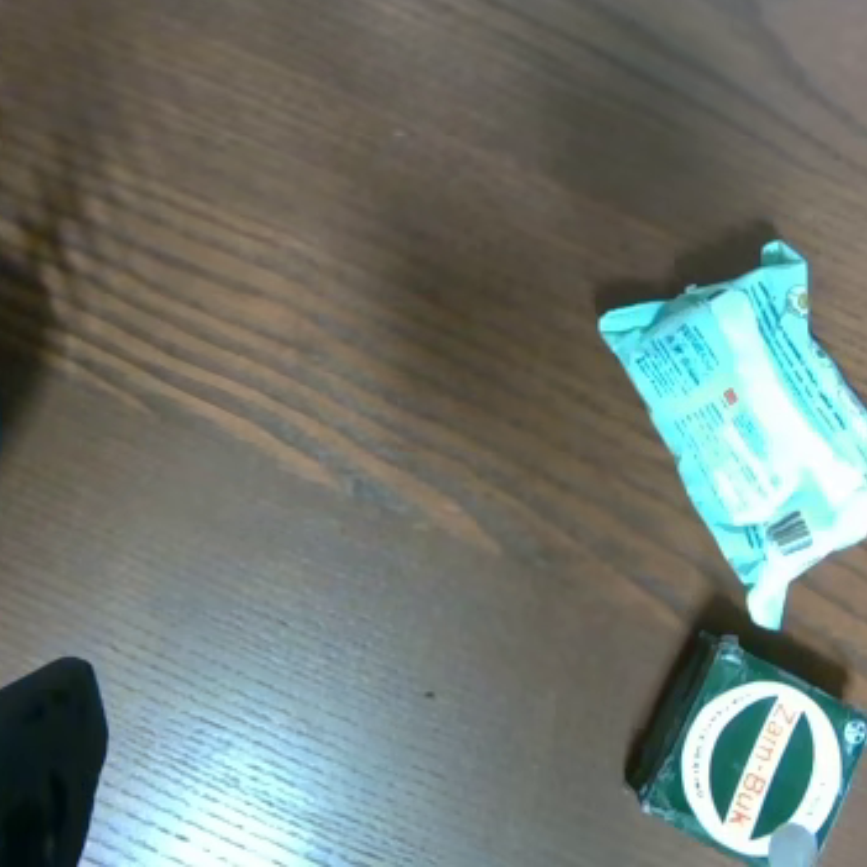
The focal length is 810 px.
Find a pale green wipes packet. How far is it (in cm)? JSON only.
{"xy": [799, 480], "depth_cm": 27.2}
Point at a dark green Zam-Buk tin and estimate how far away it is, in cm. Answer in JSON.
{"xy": [742, 766], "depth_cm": 26.7}
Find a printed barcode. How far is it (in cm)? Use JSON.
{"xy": [786, 532], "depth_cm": 27.3}
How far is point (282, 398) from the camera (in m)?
0.294
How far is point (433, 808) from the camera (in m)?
0.279
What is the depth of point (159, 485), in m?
0.286
